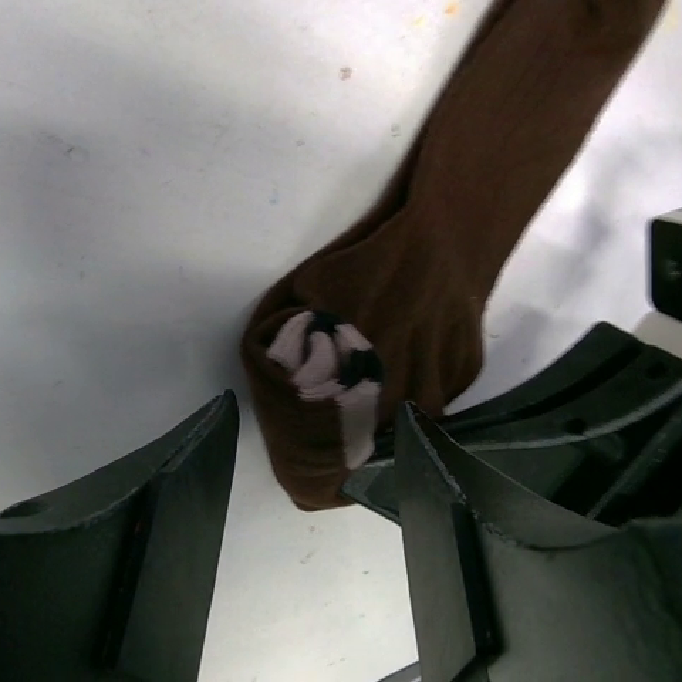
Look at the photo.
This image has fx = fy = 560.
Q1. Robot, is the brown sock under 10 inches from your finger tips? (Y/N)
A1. Y

